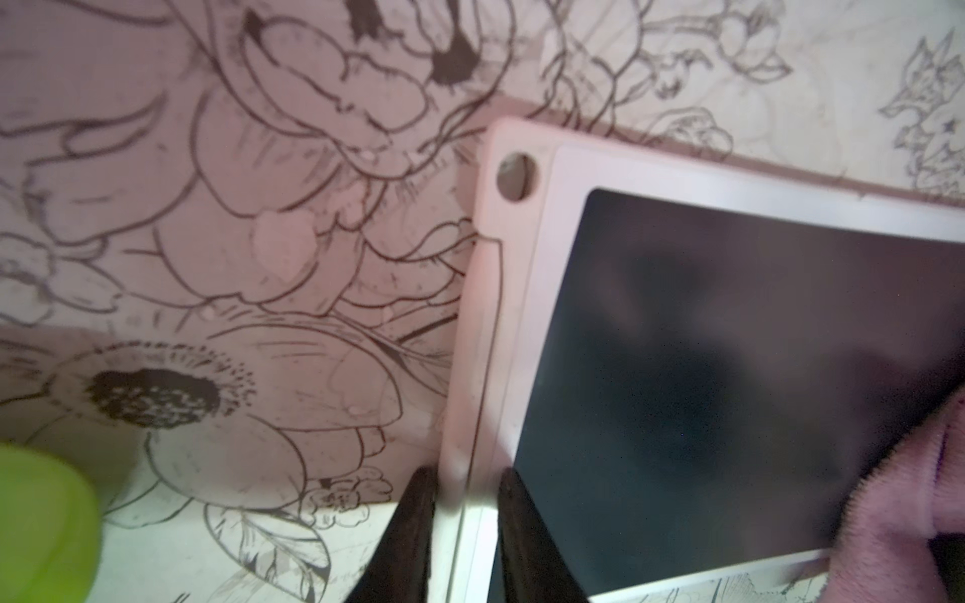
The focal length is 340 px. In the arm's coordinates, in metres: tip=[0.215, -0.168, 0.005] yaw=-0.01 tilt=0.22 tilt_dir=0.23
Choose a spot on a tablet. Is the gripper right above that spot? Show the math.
Tablet: pixel (711, 323)
Going straight down, the gripper lands at: (467, 486)
Error right in the picture ≈ 0.065 m
Error up in the picture ≈ 0.043 m
Picture right, in the arm's axes = (cos(yaw), sin(yaw)) = (cos(-0.01), sin(-0.01)) = (1.000, -0.010)
Picture up, in the arm's axes = (-sin(yaw), cos(yaw)) = (0.010, 1.000)
Move = error right × picture right + error up × picture up = 0.065 × (1.000, -0.010) + 0.043 × (0.010, 1.000) = (0.065, 0.042) m
Goal = tip + move = (0.215, -0.168) + (0.065, 0.042) = (0.280, -0.126) m
Length of the move = √(0.065² + 0.042²) = 0.077 m
Lined up (within 0.02 m)? 0.077 ≥ 0.02, so no
